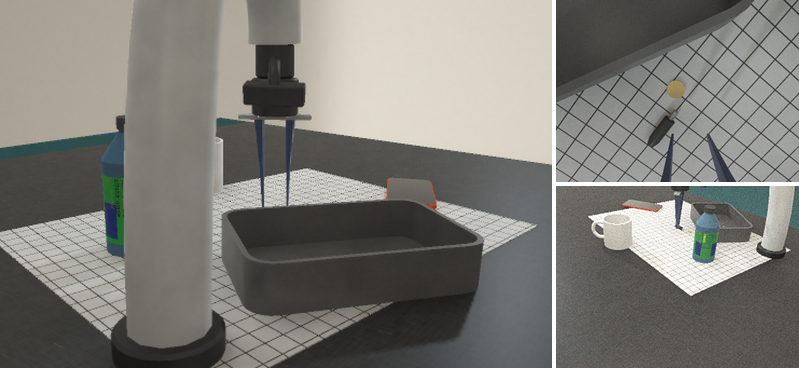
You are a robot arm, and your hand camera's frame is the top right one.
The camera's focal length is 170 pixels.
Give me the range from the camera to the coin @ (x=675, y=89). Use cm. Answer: The coin @ (x=675, y=89) is at a depth of 16.9 cm.
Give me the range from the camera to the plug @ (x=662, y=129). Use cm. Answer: The plug @ (x=662, y=129) is at a depth of 16.7 cm.
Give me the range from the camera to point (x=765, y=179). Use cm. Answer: Point (x=765, y=179) is at a depth of 18.7 cm.
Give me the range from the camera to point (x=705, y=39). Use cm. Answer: Point (x=705, y=39) is at a depth of 16.1 cm.
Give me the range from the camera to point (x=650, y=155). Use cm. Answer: Point (x=650, y=155) is at a depth of 18.6 cm.
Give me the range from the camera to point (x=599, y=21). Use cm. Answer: Point (x=599, y=21) is at a depth of 15.9 cm.
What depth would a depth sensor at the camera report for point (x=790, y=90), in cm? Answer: The camera sees point (x=790, y=90) at a depth of 16.8 cm.
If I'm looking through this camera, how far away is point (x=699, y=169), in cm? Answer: From the lens, point (x=699, y=169) is about 18.7 cm away.
